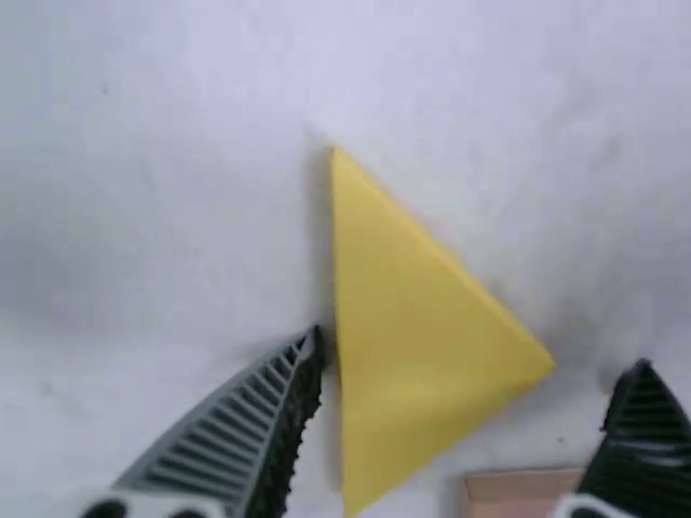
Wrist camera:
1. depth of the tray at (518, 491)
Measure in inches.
About 5.4 inches
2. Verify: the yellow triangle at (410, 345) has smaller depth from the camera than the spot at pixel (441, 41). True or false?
False
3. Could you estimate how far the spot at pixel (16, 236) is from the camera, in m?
About 0.109 meters
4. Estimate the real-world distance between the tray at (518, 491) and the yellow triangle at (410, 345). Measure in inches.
About 2.3 inches
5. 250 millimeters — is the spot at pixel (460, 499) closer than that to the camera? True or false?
True
